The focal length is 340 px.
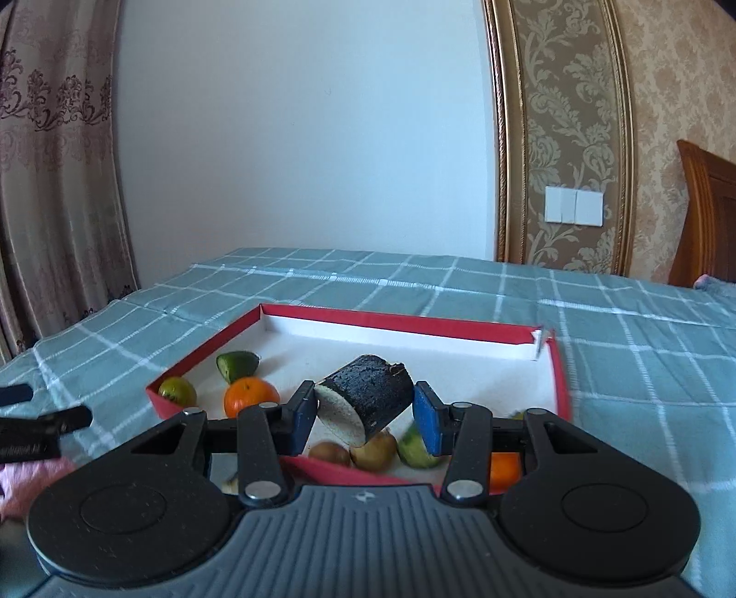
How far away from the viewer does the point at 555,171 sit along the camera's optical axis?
70.2 cm

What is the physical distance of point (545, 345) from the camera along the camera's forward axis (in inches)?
11.43

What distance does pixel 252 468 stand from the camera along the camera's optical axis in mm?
62

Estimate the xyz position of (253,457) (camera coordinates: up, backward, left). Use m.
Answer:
(-0.033, -0.067, 0.024)

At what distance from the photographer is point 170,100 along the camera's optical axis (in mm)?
831

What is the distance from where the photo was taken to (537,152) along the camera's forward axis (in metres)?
0.694

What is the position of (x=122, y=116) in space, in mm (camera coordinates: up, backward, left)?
(677, -855, 865)

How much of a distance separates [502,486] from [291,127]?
0.941 meters

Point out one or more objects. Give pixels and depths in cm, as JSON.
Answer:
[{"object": "red tray", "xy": [395, 319], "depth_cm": 34.6}]

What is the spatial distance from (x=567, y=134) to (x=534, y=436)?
87.2cm

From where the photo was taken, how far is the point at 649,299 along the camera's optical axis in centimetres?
41.5

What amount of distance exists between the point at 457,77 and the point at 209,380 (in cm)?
87.5

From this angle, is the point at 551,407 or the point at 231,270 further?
the point at 231,270

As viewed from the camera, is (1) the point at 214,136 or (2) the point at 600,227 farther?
(1) the point at 214,136

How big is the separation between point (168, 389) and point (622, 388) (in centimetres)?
40.2

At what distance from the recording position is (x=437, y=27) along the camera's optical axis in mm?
671

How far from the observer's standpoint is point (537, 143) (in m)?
0.684

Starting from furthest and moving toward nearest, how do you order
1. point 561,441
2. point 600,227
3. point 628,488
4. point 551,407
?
1. point 600,227
2. point 551,407
3. point 561,441
4. point 628,488
